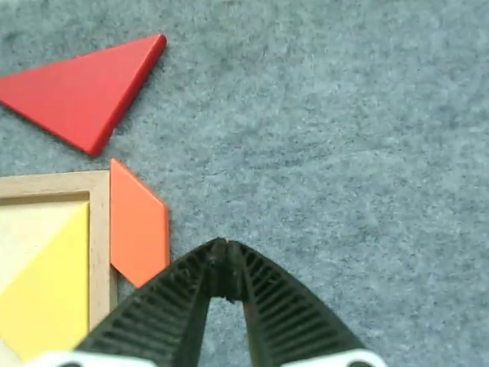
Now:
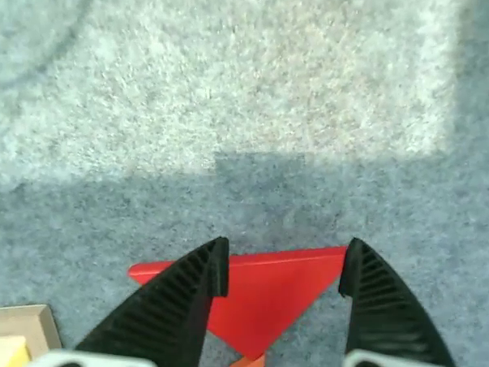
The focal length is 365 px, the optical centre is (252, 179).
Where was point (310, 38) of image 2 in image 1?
out of view
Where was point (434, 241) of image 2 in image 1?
[351, 65]
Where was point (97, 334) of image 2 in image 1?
on the gripper
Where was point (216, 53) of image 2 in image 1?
out of view
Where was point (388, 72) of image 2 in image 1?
out of view
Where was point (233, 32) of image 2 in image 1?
out of view
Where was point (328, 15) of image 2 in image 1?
out of view
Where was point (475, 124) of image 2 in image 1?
out of view
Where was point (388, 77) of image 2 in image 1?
out of view
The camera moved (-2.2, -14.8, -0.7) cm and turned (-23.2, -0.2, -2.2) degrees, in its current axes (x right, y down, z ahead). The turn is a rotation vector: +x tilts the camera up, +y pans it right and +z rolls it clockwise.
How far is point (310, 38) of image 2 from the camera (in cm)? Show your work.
Same point in image 1: out of view, so can't triangulate
Depth: about 13.6 cm
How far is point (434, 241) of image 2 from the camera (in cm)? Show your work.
Same point in image 1: (351, 65)
Lens distortion: small
Without the rotation = (351, 65) rotated by (23.2, 0.2, 2.2) degrees = (386, -128)
Parallax in y = -128 - 241 = -369 px
Pixels from centre = -128 - 179 = -307 px
Depth = (focal length * move down - pixels from centre * move ahead) / parallax = (365 * (-14.8) - (-307) * (-0.7)) / (-369) = (-5402 - 214.9) / (-369) = -5616.9 / (-369) = 15.2 cm
